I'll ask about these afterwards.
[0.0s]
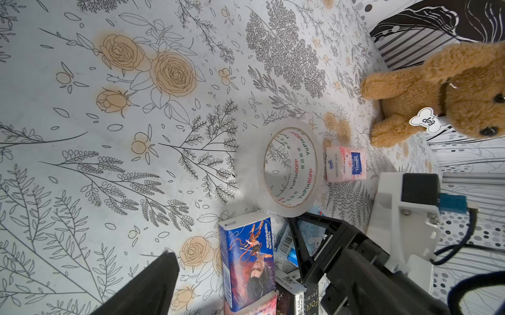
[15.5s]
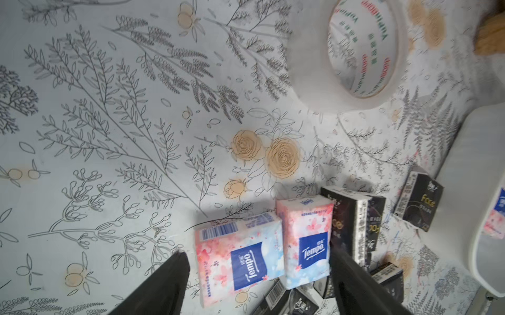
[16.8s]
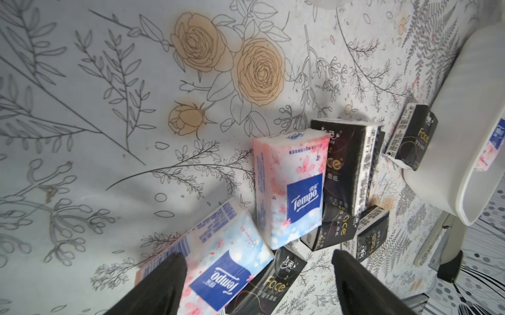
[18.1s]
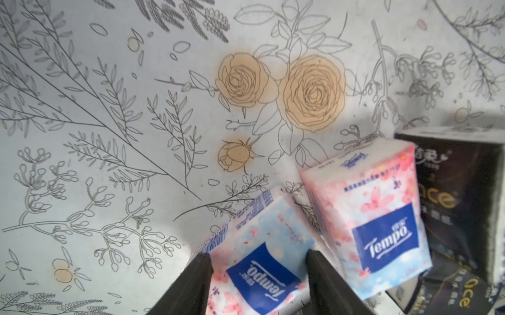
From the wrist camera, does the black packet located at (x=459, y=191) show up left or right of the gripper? Hmm, right.
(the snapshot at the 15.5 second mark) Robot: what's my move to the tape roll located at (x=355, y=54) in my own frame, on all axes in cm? It needs 10.9 cm right, 9.5 cm up and 15.9 cm forward.
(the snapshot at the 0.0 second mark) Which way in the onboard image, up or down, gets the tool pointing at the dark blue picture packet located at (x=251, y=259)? Go down.
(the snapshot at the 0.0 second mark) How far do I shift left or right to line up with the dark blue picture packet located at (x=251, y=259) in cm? It comes to 0.4 cm left.
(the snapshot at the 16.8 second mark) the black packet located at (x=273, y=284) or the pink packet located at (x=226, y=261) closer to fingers It's the pink packet.
